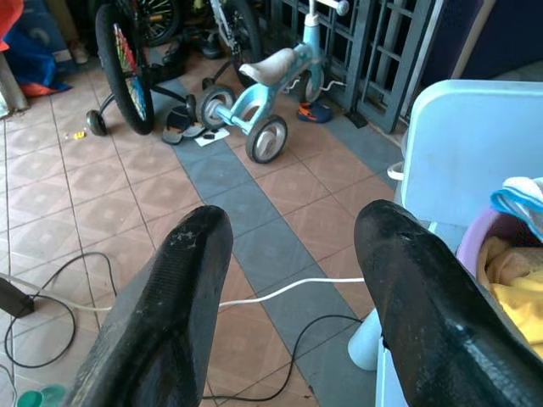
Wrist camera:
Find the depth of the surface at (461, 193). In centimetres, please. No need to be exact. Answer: 41 centimetres
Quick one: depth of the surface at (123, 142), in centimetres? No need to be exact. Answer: 131 centimetres
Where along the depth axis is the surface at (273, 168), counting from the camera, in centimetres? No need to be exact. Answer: 121 centimetres
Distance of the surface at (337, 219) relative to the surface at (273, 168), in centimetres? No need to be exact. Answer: 30 centimetres
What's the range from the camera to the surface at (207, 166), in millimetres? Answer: 1224 millimetres
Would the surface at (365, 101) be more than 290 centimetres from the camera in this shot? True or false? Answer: false
